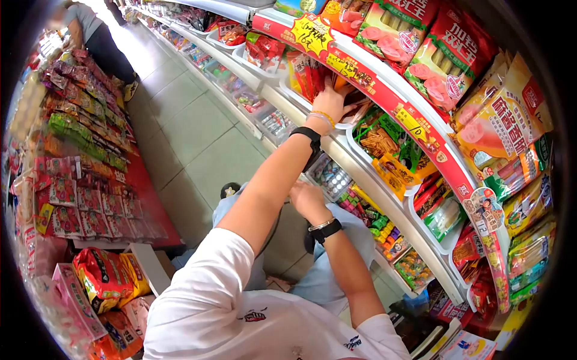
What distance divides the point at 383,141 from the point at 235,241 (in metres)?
0.397

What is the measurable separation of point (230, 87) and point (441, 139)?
0.868 meters

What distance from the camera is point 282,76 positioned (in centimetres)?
49.1

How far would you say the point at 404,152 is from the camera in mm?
388

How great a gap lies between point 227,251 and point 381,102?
31.6 centimetres

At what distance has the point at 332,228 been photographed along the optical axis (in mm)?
358

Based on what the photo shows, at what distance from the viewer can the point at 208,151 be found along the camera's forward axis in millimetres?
1038

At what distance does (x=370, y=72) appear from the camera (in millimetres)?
236

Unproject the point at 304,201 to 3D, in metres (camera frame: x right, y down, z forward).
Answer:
(0.044, 0.054, 0.383)

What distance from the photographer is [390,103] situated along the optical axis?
0.800 ft

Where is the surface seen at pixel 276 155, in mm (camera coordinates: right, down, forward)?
(-11, -33, 305)

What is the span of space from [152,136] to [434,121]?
53.87 inches

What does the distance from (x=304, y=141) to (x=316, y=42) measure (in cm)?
19.1

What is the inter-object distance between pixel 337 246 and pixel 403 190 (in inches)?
7.61

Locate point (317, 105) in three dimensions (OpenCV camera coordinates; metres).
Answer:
(0.081, -0.168, 0.410)

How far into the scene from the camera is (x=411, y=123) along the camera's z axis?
232 mm

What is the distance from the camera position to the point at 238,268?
0.198m

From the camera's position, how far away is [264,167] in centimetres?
29.0
